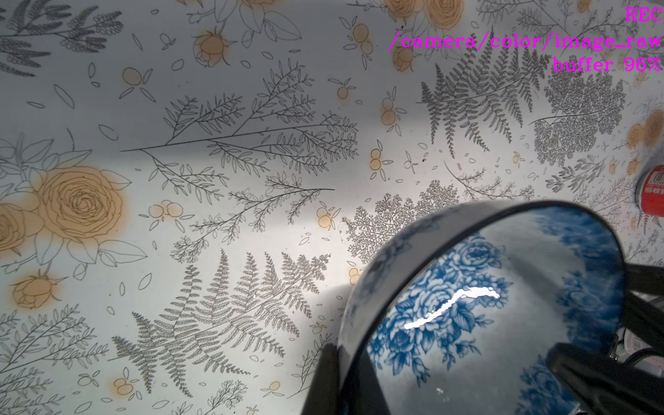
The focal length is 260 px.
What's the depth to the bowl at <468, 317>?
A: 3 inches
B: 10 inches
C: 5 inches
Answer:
C
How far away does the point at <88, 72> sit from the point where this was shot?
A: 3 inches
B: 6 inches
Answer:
B
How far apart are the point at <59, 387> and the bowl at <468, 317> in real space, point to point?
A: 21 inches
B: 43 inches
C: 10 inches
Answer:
C
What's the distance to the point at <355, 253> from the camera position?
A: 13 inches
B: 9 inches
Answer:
B
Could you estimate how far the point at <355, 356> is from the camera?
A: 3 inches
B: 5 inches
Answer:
A
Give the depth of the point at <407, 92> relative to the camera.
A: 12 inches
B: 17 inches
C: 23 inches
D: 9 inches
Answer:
D
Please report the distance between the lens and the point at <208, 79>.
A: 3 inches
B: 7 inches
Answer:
B
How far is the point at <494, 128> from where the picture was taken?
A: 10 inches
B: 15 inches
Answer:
A
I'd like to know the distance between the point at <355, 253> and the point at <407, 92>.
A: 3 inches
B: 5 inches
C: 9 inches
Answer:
B
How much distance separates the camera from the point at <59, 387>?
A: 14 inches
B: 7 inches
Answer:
B
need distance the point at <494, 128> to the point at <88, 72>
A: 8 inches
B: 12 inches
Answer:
B
